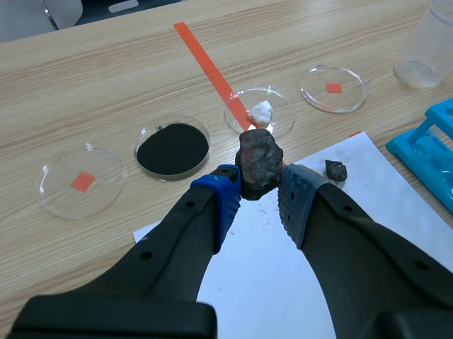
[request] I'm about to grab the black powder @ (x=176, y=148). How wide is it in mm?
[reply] 77
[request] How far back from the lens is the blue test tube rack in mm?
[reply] 315
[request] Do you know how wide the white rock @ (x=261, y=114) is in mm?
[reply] 26
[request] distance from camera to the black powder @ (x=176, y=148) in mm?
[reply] 323
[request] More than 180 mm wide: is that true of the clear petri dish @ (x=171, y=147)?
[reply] no
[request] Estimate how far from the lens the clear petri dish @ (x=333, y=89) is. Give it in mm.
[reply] 391
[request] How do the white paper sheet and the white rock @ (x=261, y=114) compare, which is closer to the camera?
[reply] white paper sheet
